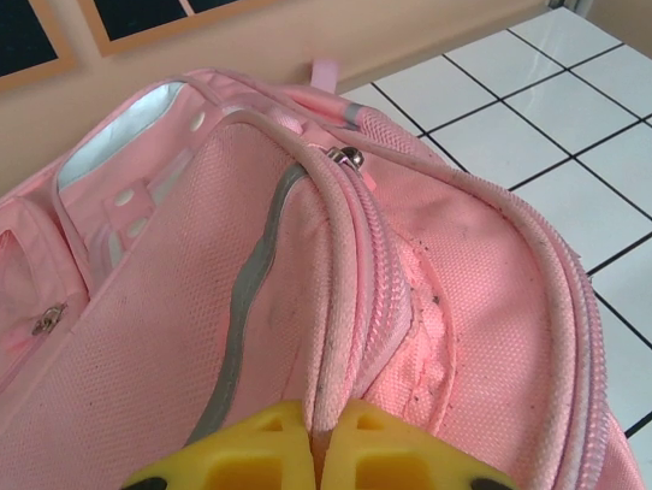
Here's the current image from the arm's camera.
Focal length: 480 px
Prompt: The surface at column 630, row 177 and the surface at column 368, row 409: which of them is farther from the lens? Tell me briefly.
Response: The surface at column 630, row 177 is further.

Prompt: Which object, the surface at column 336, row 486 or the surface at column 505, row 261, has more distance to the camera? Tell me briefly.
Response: The surface at column 505, row 261 is farther.

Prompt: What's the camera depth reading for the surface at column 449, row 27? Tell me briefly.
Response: 0.58 m from the camera.

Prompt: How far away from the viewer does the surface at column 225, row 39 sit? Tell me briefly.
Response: It's roughly 0.44 m from the lens.

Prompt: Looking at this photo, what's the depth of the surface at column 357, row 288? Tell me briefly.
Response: The surface at column 357, row 288 sits about 0.09 m away.

